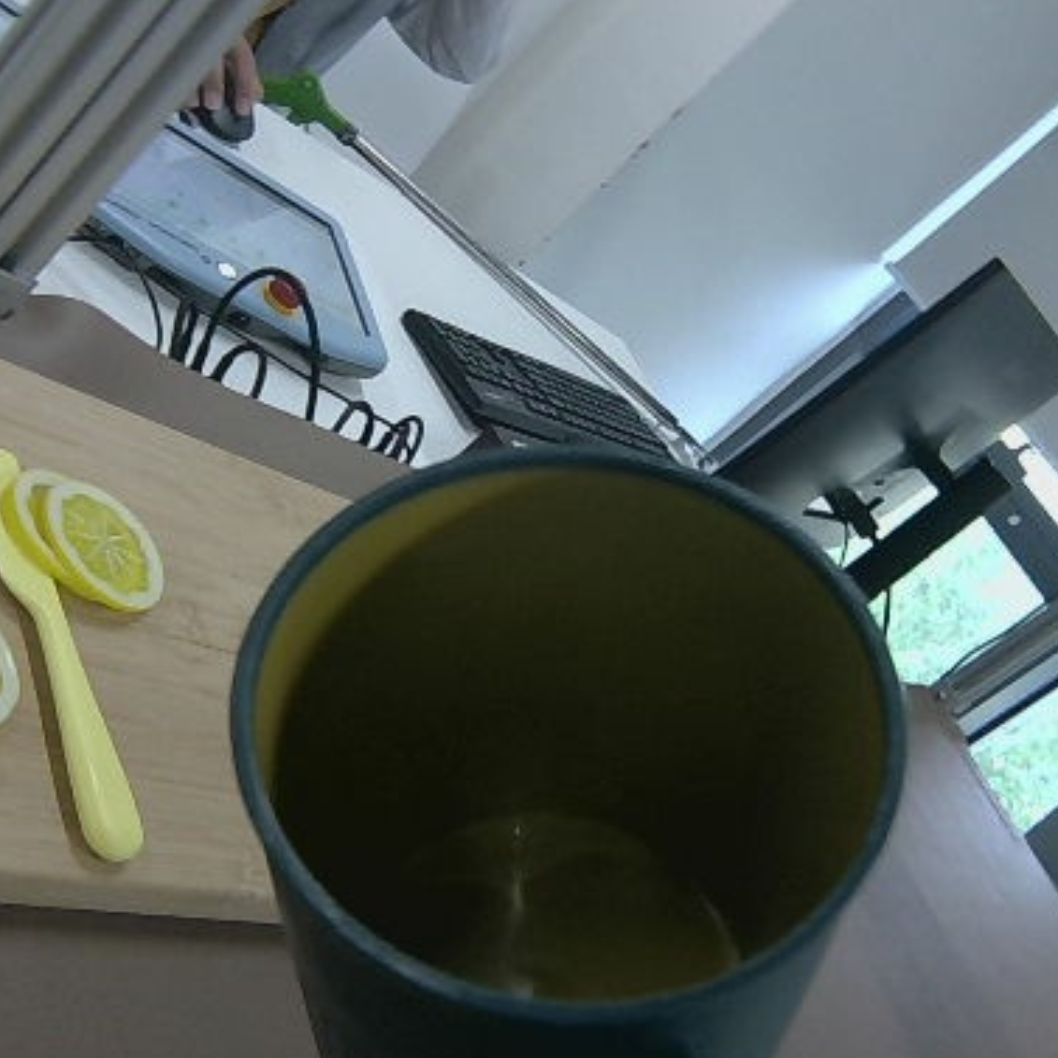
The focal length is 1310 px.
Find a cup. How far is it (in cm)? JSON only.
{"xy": [573, 770], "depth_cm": 21.8}
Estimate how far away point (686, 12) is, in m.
2.397
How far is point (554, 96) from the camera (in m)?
2.510
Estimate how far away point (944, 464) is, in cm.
122.4
